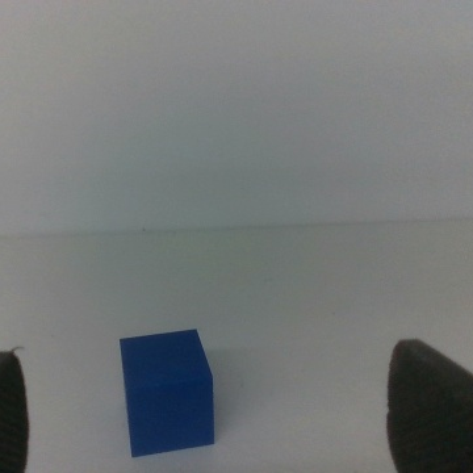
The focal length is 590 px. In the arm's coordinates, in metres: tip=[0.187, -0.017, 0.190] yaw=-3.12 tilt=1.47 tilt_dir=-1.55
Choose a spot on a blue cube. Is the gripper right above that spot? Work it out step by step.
Blue cube: at (166, 392)
Spot straight below the gripper: below the picture
Gap right in the picture ~ -0.013 m
Gap up in the picture ~ 0.162 m
Picture right, in the arm's axes = (cos(yaw), sin(yaw)) = (cos(-3.12), sin(-3.12)) = (-1.000, -0.022)
Picture up, in the arm's axes = (-sin(yaw), cos(yaw)) = (0.022, -1.000)
Move = gap right * picture right + gap up * picture up = -0.013 * (-1.000, -0.022) + 0.162 * (0.022, -1.000) = (0.017, -0.162) m
Target = tip + move = (0.187, -0.017) + (0.017, -0.162) = (0.204, -0.179) m
Distance to move = sqrt(0.017**2 + (-0.162)**2) = 0.163 m
Lined up (within 0.02 m)? 0.163 >= 0.02, so no
